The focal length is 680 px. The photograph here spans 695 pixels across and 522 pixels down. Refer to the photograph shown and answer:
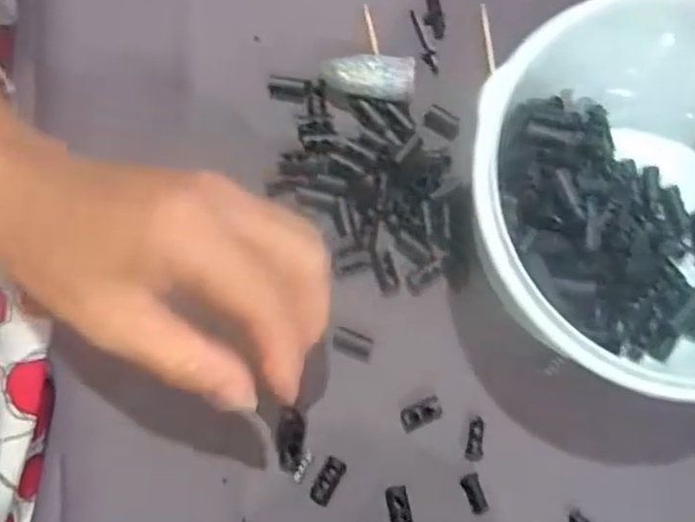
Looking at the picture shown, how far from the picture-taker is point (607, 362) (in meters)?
0.245

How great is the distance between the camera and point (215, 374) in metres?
0.245

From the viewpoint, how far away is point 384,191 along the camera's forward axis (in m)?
0.318

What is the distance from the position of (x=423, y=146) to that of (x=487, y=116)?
0.072 meters

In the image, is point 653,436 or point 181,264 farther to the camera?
point 653,436

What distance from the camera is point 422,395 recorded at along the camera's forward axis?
1.030ft

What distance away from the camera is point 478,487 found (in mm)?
305

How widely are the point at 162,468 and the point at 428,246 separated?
158mm

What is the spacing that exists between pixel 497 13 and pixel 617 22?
0.416 feet

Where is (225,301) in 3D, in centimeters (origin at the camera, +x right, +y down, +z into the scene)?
(-4.1, 1.4, 23.4)

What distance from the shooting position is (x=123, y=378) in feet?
1.032

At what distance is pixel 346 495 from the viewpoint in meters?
0.307

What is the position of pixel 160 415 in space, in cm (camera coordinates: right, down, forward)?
(-8.5, 7.0, 31.5)

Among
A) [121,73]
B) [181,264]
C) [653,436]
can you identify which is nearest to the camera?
[181,264]

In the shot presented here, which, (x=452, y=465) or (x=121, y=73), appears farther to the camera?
(x=121, y=73)

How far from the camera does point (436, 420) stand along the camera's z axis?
31.2 cm

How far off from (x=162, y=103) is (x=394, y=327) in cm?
17.0

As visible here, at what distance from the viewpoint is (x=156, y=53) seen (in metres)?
0.354

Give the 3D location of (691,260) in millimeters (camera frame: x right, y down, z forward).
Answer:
(168, 0, 321)

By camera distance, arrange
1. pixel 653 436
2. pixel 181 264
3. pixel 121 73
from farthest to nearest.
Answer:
pixel 121 73 > pixel 653 436 > pixel 181 264

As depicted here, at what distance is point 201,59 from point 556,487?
0.275m

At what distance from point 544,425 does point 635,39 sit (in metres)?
0.179

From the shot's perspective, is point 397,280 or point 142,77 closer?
point 397,280
